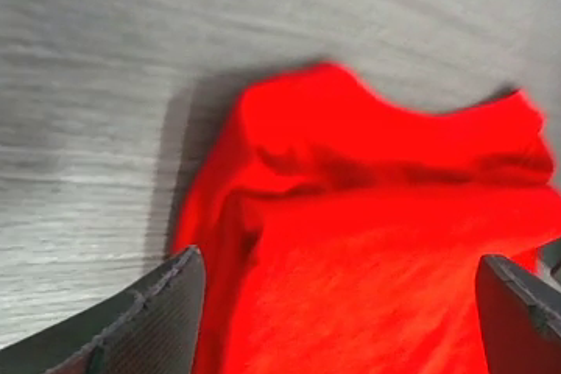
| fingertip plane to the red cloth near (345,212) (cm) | 5.0 |
